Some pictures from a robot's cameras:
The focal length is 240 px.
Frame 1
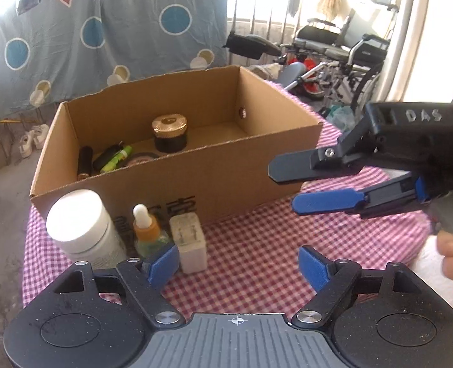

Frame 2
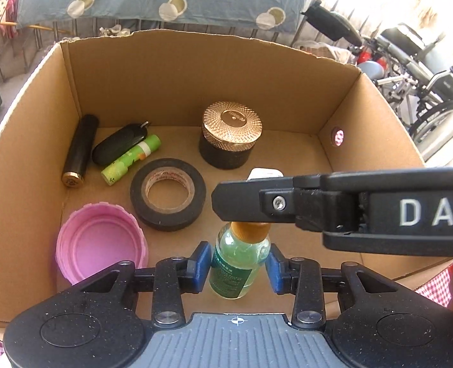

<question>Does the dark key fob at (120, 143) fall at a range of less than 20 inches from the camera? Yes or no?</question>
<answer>yes</answer>
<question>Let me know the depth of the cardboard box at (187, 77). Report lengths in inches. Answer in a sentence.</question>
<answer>The depth is 8.0 inches.</answer>
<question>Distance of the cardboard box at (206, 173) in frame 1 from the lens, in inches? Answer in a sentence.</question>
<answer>I'd say 8.7 inches.</answer>
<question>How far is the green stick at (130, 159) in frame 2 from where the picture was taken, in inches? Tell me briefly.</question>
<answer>Roughly 8.1 inches.</answer>
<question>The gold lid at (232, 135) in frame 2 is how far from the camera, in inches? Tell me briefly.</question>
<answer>Around 8.1 inches.</answer>
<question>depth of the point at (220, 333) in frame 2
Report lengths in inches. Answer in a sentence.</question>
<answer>The depth is 2.2 inches.</answer>
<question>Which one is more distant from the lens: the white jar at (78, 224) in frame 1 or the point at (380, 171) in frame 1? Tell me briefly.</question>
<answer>The point at (380, 171) in frame 1, by depth.</answer>
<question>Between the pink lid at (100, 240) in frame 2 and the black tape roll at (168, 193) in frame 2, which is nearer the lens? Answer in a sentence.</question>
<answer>That's the pink lid.</answer>
